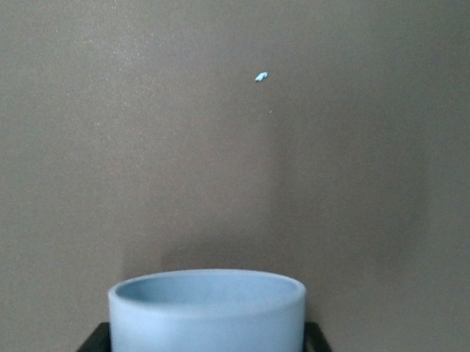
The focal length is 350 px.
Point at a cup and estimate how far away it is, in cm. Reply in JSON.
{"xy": [207, 341], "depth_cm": 11.1}
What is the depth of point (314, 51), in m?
0.191
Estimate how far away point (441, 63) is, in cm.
19.0
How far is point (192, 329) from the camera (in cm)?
11.0
